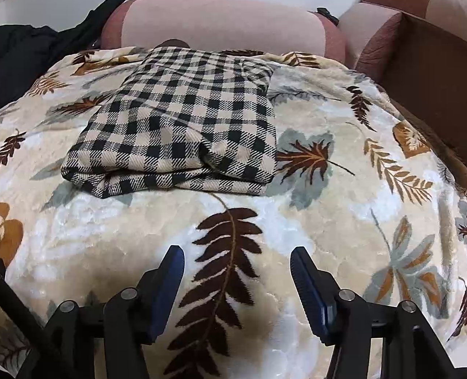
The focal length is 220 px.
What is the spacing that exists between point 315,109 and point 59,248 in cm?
41.2

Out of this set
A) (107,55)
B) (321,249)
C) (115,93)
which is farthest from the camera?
(107,55)

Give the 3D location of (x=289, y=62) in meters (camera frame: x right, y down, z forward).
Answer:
(0.161, -0.371, 0.562)

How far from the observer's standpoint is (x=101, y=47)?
52.5 centimetres

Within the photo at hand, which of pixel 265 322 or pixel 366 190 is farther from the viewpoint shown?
pixel 366 190

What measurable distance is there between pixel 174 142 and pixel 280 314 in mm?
162

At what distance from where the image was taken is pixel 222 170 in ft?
0.669

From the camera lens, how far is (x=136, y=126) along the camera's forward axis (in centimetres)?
19.8

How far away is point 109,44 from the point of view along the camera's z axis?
516mm

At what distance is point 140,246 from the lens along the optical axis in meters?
0.166

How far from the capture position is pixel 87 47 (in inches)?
20.01

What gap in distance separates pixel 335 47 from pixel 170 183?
28.71 inches

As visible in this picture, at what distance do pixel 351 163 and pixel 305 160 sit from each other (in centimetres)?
7.1

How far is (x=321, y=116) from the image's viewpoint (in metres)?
0.344

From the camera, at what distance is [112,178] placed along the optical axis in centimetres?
19.6

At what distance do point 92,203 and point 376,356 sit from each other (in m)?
0.287

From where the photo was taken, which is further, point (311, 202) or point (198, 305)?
point (311, 202)

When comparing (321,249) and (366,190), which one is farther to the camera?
(366,190)

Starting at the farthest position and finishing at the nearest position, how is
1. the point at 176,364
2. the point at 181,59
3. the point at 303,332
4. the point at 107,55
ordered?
the point at 107,55 > the point at 181,59 > the point at 303,332 > the point at 176,364

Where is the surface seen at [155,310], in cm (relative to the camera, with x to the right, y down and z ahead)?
(-2.8, 4.3, 6.8)

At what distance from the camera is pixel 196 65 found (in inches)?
11.70

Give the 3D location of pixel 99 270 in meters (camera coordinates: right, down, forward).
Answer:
(-0.104, 0.063, 0.144)

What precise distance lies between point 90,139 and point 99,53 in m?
0.519
